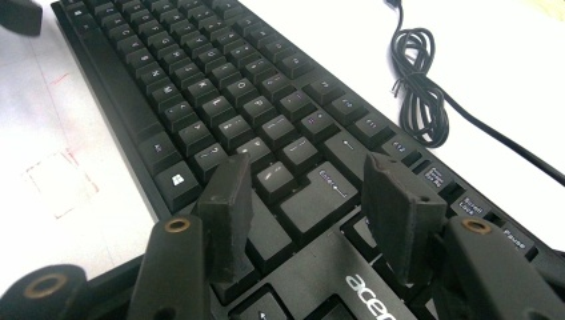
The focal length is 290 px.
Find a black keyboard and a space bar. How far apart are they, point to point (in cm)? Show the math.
Black keyboard: at (211, 90), depth: about 17.2 cm
Space bar: at (137, 116), depth: about 16.3 cm
Gap in the image plane: about 4.3 cm
Depth gap = 17.2 - 16.3 = 0.9 cm
Distance = sqrt(gap in the image plane^2 + depth gap^2) = sqrt(4.3^2 + 0.9^2) = 4.4 cm
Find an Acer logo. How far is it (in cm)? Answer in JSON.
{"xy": [368, 296], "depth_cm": 11.2}
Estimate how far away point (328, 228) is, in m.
0.128
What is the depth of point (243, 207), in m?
0.084
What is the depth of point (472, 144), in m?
0.175
